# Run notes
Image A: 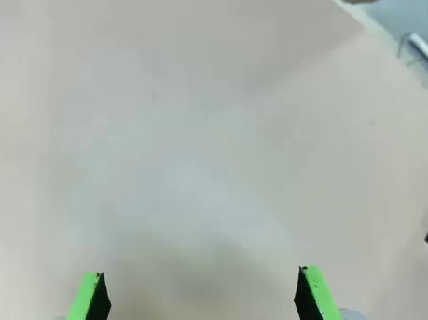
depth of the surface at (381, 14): 1499 millimeters.
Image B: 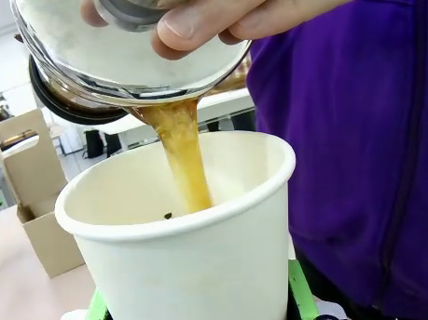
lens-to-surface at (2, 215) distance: 720 millimeters.
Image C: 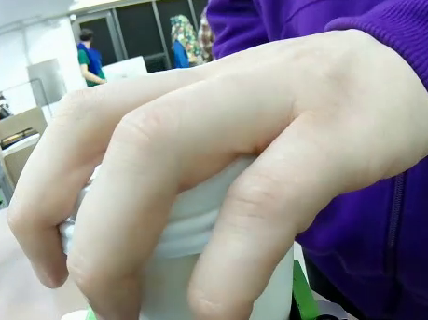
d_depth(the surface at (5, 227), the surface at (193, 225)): 542 millimeters.
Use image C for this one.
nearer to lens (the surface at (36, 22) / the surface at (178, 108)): The surface at (178, 108).
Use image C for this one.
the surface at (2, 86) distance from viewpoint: 5110 millimeters.
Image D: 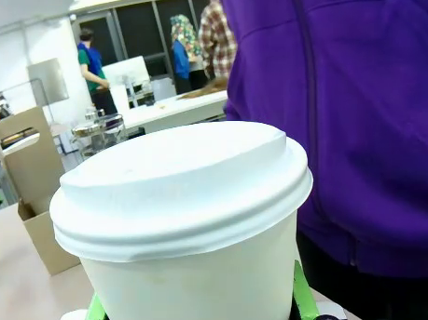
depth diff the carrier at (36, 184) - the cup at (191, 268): 379 millimeters.
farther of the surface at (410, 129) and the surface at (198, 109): The surface at (198, 109).
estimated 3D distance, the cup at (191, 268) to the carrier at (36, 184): 458 millimeters.
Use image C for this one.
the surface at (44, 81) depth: 5484 millimeters.
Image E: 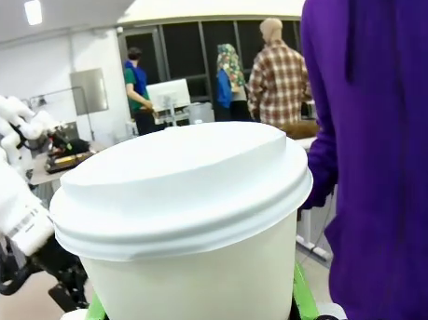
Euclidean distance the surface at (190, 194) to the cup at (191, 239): 10 millimeters.
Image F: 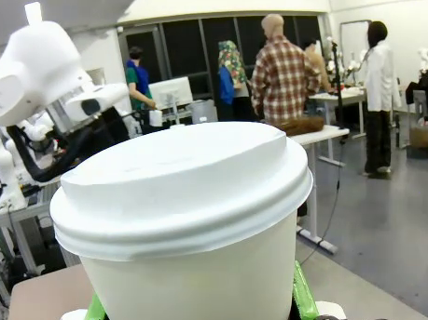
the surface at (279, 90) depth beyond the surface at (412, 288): 733 millimeters.
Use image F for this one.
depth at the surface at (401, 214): 2723 millimeters.
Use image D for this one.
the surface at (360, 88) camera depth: 230 millimeters.
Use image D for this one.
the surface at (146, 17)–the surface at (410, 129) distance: 6766 millimeters.
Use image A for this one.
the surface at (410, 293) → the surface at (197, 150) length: 250 millimeters.
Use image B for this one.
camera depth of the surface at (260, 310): 93 millimeters.
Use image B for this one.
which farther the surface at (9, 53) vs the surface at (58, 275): The surface at (9, 53).
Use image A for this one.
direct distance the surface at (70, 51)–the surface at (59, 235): 149 millimeters.
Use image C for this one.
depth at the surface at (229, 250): 78 millimeters.
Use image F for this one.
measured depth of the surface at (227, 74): 4563 millimeters.
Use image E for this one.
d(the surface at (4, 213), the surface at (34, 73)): 5992 millimeters.
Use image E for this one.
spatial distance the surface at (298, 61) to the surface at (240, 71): 2211 millimeters.
